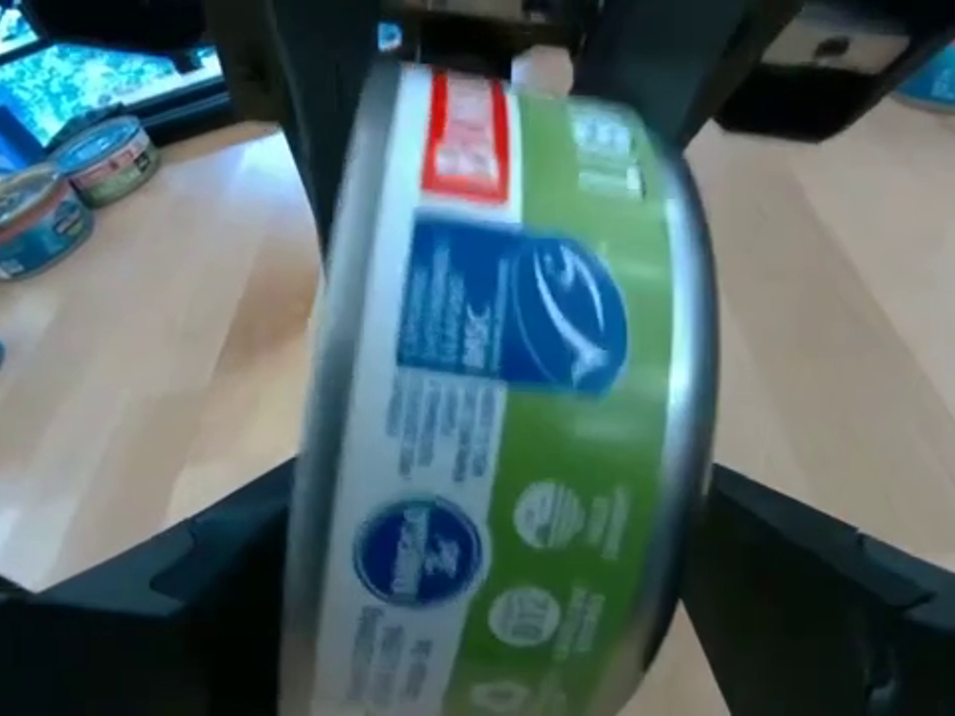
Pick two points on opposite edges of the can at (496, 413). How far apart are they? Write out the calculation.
Physical span ≈ 3.8 cm
Endpoints: (313, 385), (708, 446)
Span in pixels = √((708 − 313)² + (446 − 385)²) = 400 px
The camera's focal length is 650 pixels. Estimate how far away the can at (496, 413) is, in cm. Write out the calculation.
Depth = focal length × physical span ÷ span in pixels = 650 × 3.8 ÷ 400 = 6.2 cm
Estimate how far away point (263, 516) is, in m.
0.076
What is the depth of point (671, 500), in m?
0.062
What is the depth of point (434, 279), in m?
0.059
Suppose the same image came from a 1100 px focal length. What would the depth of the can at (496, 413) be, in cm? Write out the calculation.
Depth = focal length × physical span ÷ span in pixels = 1100 × 3.8 ÷ 400 = 10.4 cm
